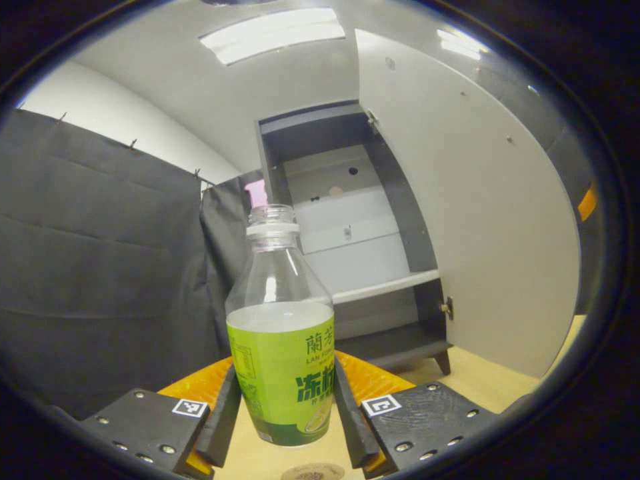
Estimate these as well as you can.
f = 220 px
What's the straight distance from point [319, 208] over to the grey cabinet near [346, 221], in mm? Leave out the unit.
122
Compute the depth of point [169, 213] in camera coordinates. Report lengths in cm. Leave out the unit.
110.9
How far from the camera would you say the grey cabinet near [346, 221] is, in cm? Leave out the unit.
83.2
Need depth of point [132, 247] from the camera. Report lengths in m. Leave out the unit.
0.775
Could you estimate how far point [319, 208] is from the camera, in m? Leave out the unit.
0.853
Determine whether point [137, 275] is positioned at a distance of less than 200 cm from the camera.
Yep.
